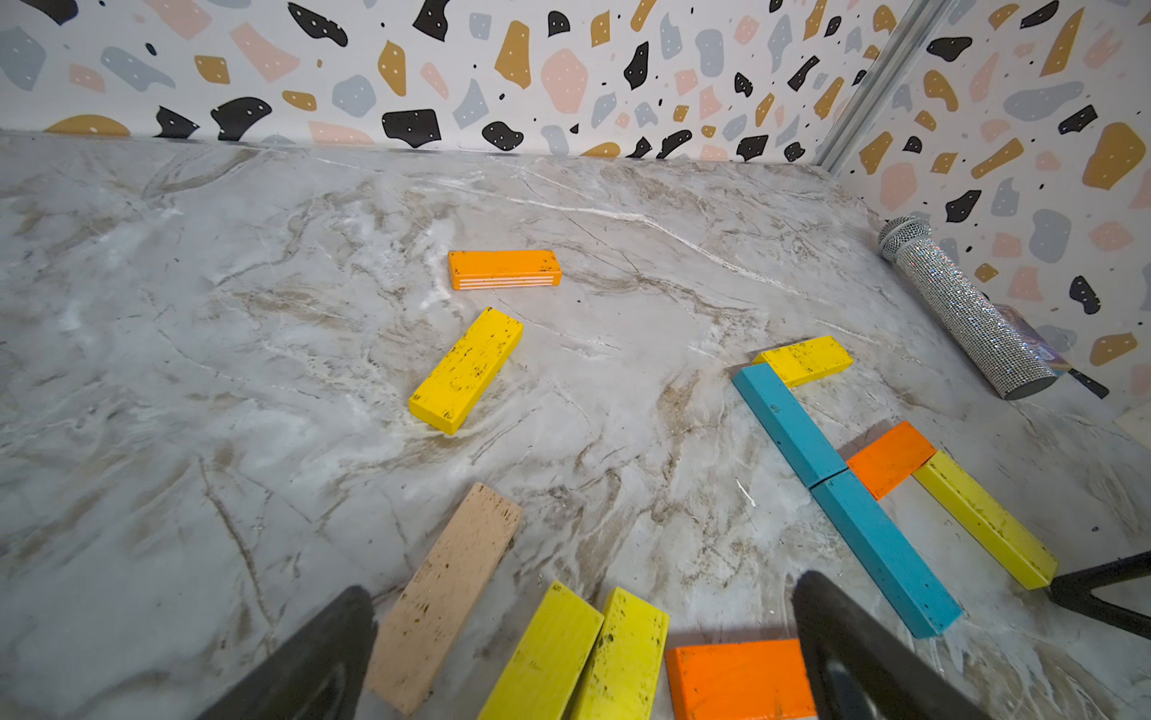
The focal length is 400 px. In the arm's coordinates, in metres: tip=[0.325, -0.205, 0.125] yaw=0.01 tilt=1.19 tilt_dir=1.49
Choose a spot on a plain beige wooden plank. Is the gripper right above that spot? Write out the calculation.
Plain beige wooden plank: at (421, 626)
Spot straight below the gripper: (514, 666)
Error right in the picture ≈ -0.041 m
Error up in the picture ≈ 0.012 m
Picture right, in the arm's axes = (cos(yaw), sin(yaw)) = (cos(0.01), sin(0.01)) = (1.000, 0.010)
Picture up, in the arm's axes = (-sin(yaw), cos(yaw)) = (-0.010, 1.000)
Move = error right × picture right + error up × picture up = -0.041 × (1.000, 0.010) + 0.012 × (-0.010, 1.000) = (-0.041, 0.012) m
Target = tip + move = (0.325, -0.205) + (-0.041, 0.012) = (0.284, -0.193) m
Distance to move = √((-0.041)² + 0.012²) = 0.043 m
Lined up (within 0.02 m)? 0.043 ≥ 0.02, so no
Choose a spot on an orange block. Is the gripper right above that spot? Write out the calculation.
Orange block: at (885, 463)
Spot straight below the gripper: (514, 666)
Error right in the picture ≈ 0.251 m
Error up in the picture ≈ 0.116 m
Picture right, in the arm's axes = (cos(yaw), sin(yaw)) = (cos(0.01), sin(0.01)) = (1.000, 0.010)
Picture up, in the arm's axes = (-sin(yaw), cos(yaw)) = (-0.010, 1.000)
Move = error right × picture right + error up × picture up = 0.251 × (1.000, 0.010) + 0.116 × (-0.010, 1.000) = (0.250, 0.119) m
Target = tip + move = (0.325, -0.205) + (0.250, 0.119) = (0.575, -0.086) m
Distance to move = √(0.250² + 0.119²) = 0.277 m
Lined up (within 0.02 m)? 0.277 ≥ 0.02, so no
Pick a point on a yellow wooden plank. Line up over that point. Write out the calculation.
Yellow wooden plank: at (445, 396)
Spot straight below the gripper: (514, 666)
Error right in the picture ≈ -0.052 m
Error up in the picture ≈ 0.121 m
Picture right, in the arm's axes = (cos(yaw), sin(yaw)) = (cos(0.01), sin(0.01)) = (1.000, 0.010)
Picture up, in the arm's axes = (-sin(yaw), cos(yaw)) = (-0.010, 1.000)
Move = error right × picture right + error up × picture up = -0.052 × (1.000, 0.010) + 0.121 × (-0.010, 1.000) = (-0.053, 0.120) m
Target = tip + move = (0.325, -0.205) + (-0.053, 0.120) = (0.272, -0.085) m
Distance to move = √((-0.053)² + 0.120²) = 0.131 m
Lined up already (within 0.02 m)? 0.131 ≥ 0.02, so no
